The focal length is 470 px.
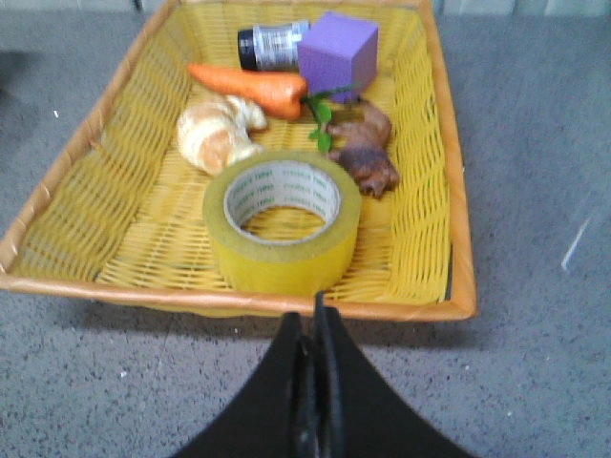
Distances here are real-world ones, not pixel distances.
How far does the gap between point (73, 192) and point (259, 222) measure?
0.14 metres

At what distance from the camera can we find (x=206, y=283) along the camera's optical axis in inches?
13.26

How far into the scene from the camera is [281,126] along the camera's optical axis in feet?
1.54

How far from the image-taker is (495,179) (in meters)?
0.42

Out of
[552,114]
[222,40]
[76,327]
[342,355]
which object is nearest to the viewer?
[342,355]

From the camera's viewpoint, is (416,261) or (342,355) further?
(416,261)

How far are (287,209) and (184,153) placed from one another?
3.98 inches

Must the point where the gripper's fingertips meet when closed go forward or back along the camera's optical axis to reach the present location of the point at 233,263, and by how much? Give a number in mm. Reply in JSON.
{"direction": "forward", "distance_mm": 187}

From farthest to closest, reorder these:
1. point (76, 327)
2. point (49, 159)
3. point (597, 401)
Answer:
point (49, 159)
point (76, 327)
point (597, 401)

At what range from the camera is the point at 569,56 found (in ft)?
1.86

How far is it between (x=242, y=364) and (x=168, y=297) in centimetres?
7.6

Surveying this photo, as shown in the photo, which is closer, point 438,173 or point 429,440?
point 429,440

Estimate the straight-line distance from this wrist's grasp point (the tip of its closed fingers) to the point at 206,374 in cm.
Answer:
20.9

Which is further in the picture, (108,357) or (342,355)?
(108,357)

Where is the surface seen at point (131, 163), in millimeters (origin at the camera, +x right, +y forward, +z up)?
(-145, 401, 46)

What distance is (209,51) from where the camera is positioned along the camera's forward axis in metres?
0.54

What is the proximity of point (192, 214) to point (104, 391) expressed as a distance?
14.4 centimetres

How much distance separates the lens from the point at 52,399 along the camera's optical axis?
0.29m

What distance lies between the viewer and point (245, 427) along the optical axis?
0.07 metres

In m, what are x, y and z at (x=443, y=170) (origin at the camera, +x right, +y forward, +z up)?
(0.102, 0.342, 0.035)

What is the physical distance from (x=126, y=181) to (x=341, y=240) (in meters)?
0.20

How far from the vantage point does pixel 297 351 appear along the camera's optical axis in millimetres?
92

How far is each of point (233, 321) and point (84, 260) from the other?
0.368ft

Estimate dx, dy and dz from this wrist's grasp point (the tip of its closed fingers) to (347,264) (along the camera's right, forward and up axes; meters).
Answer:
(0.028, 0.214, -0.001)

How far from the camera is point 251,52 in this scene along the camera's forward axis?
1.620 ft

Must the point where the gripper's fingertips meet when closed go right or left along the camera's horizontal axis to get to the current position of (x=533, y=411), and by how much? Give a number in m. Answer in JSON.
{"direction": "right", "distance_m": 0.135}

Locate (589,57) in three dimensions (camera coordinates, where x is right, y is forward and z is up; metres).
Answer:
(0.341, 0.563, 0.190)
